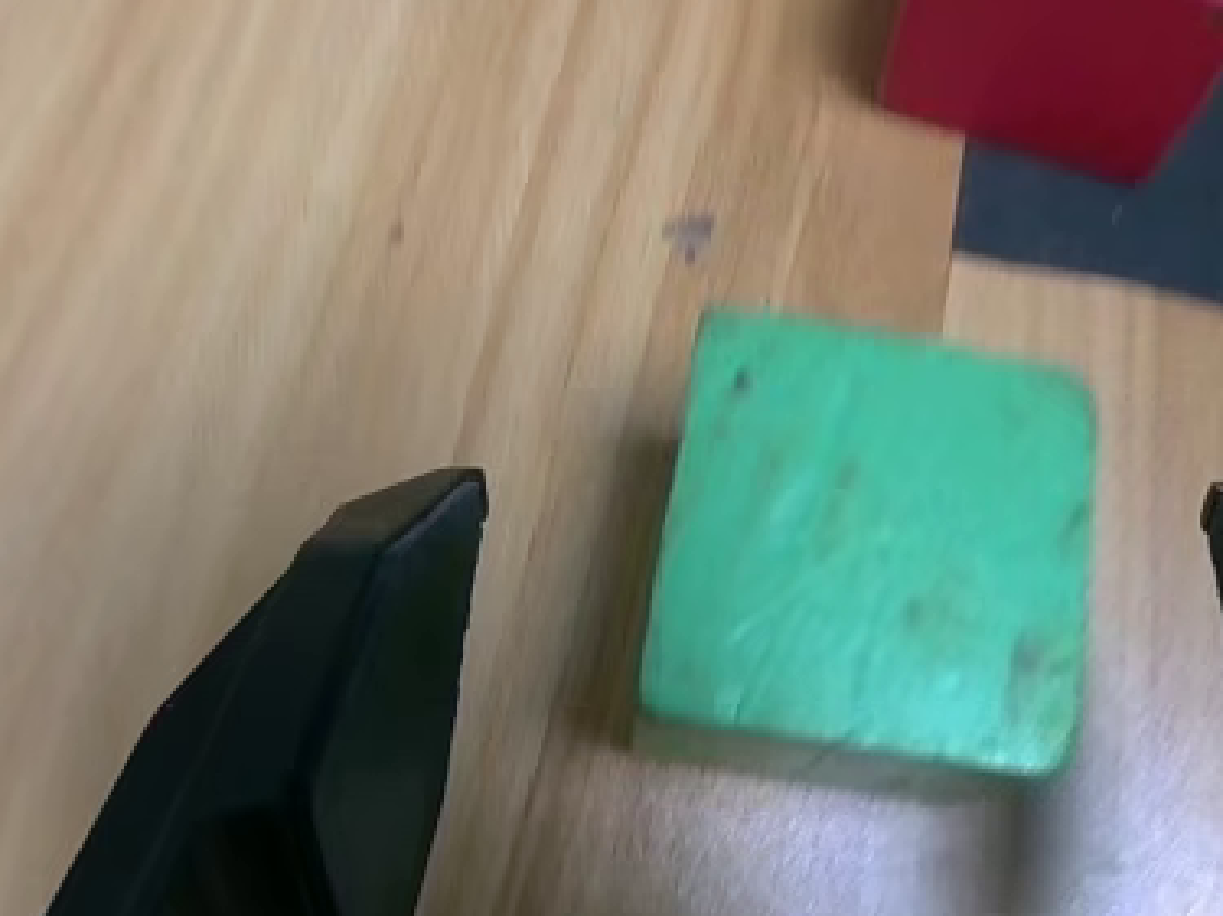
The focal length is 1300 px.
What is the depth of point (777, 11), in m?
0.189
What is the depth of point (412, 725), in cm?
10.3
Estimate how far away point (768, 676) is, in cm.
12.2
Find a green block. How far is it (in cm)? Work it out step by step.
Pixel: (869, 536)
Opposite edges: (666, 508), (1091, 578)
Apparent size = √((1091 - 666)² + (578 - 508)²) = 431 px
Actual size ≈ 4.2 cm
Depth = focal length × actual size / apparent size = 1300 × 4.2 / 431 = 12.7 cm
